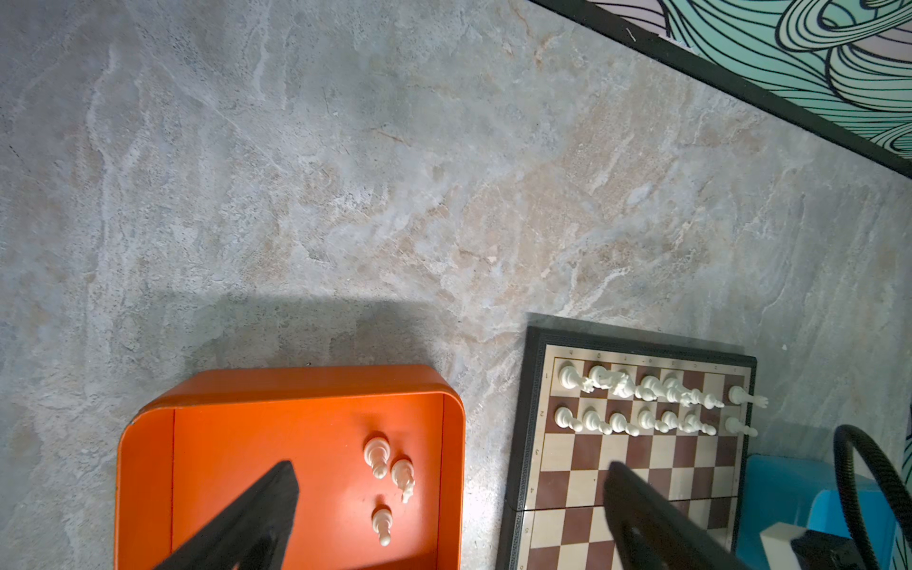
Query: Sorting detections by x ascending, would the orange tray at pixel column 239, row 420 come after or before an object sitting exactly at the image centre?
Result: before
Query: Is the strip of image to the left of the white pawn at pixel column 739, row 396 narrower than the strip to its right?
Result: no
